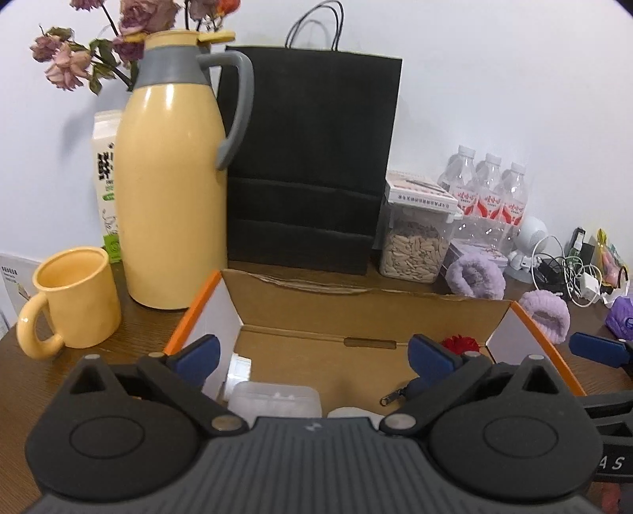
Which one is closer to the lens, the surface at (x=127, y=189) or the surface at (x=349, y=243), in this image?
A) the surface at (x=127, y=189)
B) the surface at (x=349, y=243)
Answer: A) the surface at (x=127, y=189)
Can you measure the surface at (x=334, y=184) to the surface at (x=380, y=65)?
A) 5.4 centimeters
B) 8.1 centimeters
C) 18.2 centimeters
D) 12.1 centimeters
Answer: C) 18.2 centimeters
Please determine how far apart the surface at (x=349, y=243) and the surface at (x=393, y=35) are.
A) 18.1 centimeters
B) 37.6 centimeters
Answer: B) 37.6 centimeters
From where this photo was taken, how far away is the surface at (x=334, y=184)?
A) 40.1 centimeters
B) 19.2 centimeters
C) 83.6 centimeters
D) 9.2 centimeters
Answer: A) 40.1 centimeters
Depth to the surface at (x=315, y=138), please.
A) 74.3 centimeters
B) 37.8 centimeters
Answer: B) 37.8 centimeters
